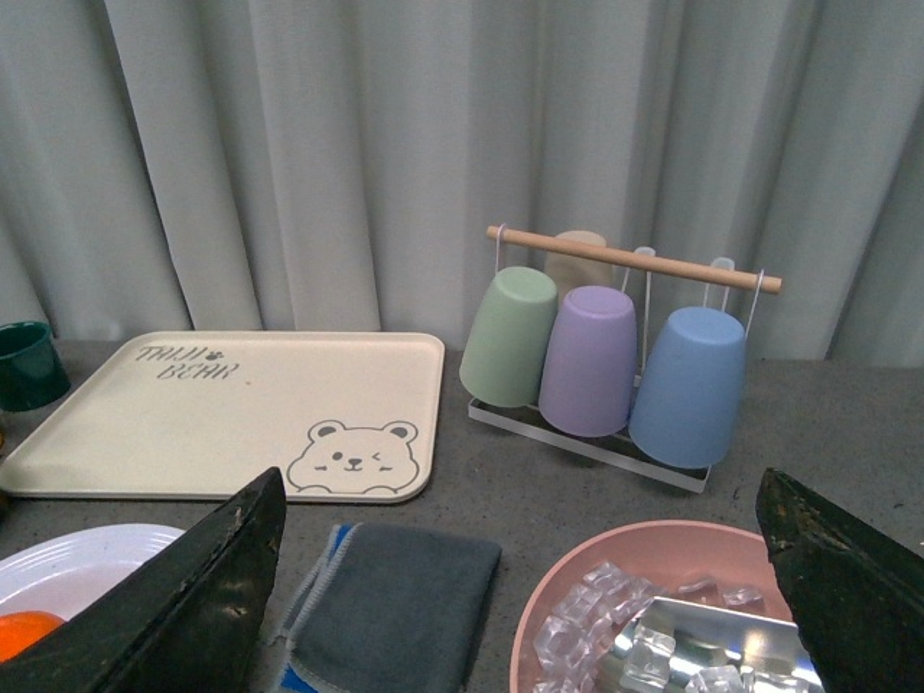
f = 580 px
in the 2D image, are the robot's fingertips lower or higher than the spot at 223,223 lower
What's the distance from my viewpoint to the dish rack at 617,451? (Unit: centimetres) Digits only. 50.4
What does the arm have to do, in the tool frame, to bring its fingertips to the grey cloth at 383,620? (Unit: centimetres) left 6.0; down 26.3; forward 15.7
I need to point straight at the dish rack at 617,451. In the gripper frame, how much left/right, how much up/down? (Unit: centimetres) right 12.6; down 25.7
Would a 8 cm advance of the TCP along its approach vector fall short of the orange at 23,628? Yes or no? yes
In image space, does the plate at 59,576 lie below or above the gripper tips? below
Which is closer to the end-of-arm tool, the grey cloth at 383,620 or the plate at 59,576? grey cloth
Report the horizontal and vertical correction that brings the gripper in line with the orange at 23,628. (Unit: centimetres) left 25.7; down 22.7
